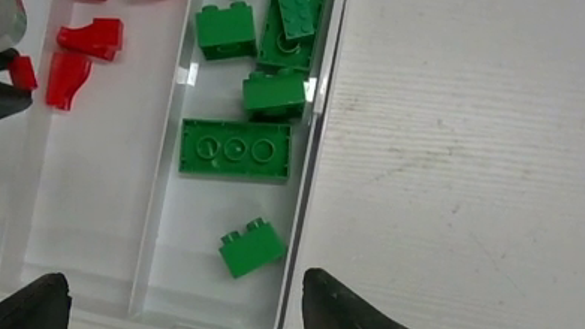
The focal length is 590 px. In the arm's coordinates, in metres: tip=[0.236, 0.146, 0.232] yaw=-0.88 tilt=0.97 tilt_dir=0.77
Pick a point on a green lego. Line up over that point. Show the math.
Green lego: at (237, 150)
Where the gripper would land: (231, 272)
Offset right in the picture: about 0.003 m
Offset up in the picture: about 0.071 m
Picture right, in the arm's axes = (cos(yaw), sin(yaw)) = (cos(-0.88), sin(-0.88)) = (0.637, -0.771)
Picture up, in the arm's axes = (-sin(yaw), cos(yaw)) = (0.771, 0.637)
Move = offset right * picture right + offset up * picture up = 0.003 * (0.637, -0.771) + 0.071 * (0.771, 0.637) = (0.057, 0.043) m
Goal = tip + move = (0.236, 0.146) + (0.057, 0.043) = (0.293, 0.189) m
Distance to move = sqrt(0.057^2 + 0.043^2) = 0.071 m
Lined up to begin with (within 0.02 m)? 0.071 >= 0.02, so no
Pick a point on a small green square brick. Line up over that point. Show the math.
Small green square brick: at (270, 97)
Where the gripper would land: (231, 272)
Offset right in the picture: about 0.022 m
Offset up in the picture: about 0.089 m
Picture right, in the arm's axes = (cos(yaw), sin(yaw)) = (cos(-0.88), sin(-0.88)) = (0.637, -0.771)
Picture up, in the arm's axes = (-sin(yaw), cos(yaw)) = (0.771, 0.637)
Move = offset right * picture right + offset up * picture up = 0.022 * (0.637, -0.771) + 0.089 * (0.771, 0.637) = (0.083, 0.040) m
Goal = tip + move = (0.236, 0.146) + (0.083, 0.040) = (0.319, 0.186) m
Distance to move = sqrt(0.083^2 + 0.040^2) = 0.092 m
Lined up to begin with (within 0.02 m)? 0.092 >= 0.02, so no
